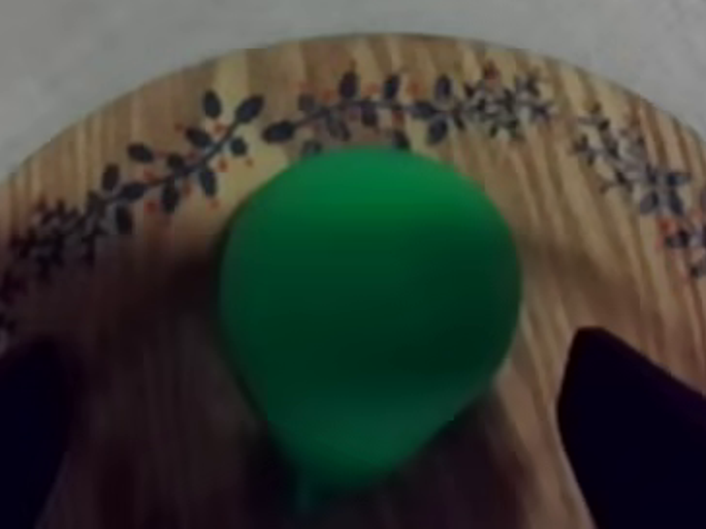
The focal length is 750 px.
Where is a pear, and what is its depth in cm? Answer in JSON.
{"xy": [365, 309], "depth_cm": 17.1}
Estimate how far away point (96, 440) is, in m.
0.21
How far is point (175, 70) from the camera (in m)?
0.22
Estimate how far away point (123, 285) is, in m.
0.21
